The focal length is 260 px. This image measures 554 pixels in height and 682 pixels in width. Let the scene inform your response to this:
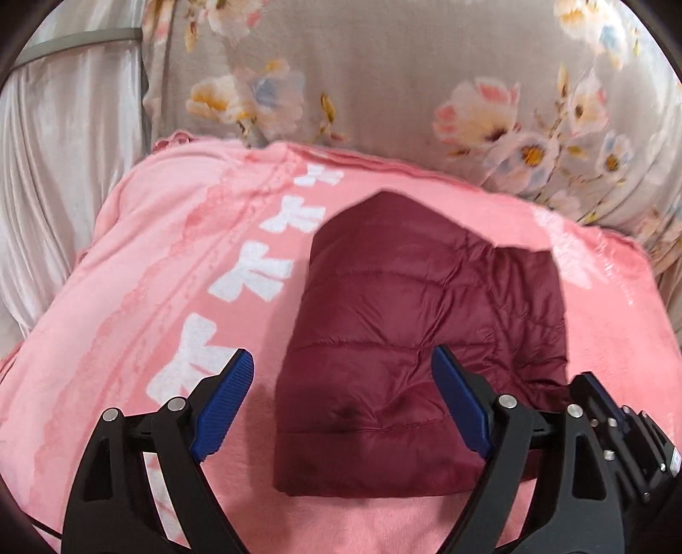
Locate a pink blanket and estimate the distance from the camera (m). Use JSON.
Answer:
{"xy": [149, 256], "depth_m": 0.334}

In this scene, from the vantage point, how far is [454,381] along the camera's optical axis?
83mm

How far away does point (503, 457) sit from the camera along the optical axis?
0.142ft

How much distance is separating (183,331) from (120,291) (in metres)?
0.15

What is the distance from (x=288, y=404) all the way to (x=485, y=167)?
1.949 feet

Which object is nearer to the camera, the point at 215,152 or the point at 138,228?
the point at 138,228

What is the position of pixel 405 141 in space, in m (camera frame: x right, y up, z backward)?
(0.135, 0.285, -0.492)

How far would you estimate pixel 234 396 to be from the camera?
0.09 m

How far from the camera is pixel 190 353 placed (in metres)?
0.23

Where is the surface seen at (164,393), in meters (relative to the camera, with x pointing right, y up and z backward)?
(-0.173, -0.115, -0.195)

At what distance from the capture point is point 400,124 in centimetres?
45.8

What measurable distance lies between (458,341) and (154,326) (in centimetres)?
31.7

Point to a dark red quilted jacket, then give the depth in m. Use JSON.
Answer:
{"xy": [384, 298], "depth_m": 0.189}

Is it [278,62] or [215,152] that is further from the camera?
[215,152]

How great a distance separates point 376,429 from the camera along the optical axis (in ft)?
0.46

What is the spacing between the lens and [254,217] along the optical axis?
0.42 metres

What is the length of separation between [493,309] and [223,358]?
25.3 centimetres

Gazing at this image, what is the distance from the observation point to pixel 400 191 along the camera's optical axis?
0.51 m

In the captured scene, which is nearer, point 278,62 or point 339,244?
point 339,244
